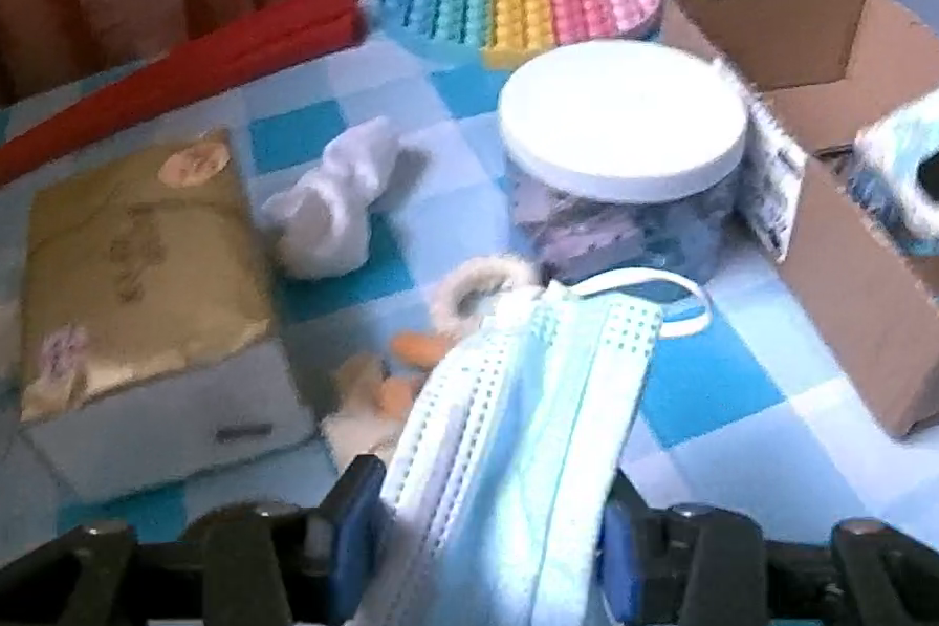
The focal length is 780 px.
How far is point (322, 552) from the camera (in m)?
0.102
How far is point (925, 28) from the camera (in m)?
0.343
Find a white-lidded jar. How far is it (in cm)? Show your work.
Pixel: (620, 135)
Opposite edges: (507, 162), (741, 159)
Apparent size = sqrt((741 - 507)^2 + (162 - 159)^2) = 234 px
Actual size: about 8.9 cm
Depth = focal length * actual size / apparent size = 780 * 8.9 / 234 = 29.7 cm
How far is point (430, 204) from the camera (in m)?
0.370
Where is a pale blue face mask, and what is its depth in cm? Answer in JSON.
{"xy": [481, 595], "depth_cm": 12.4}
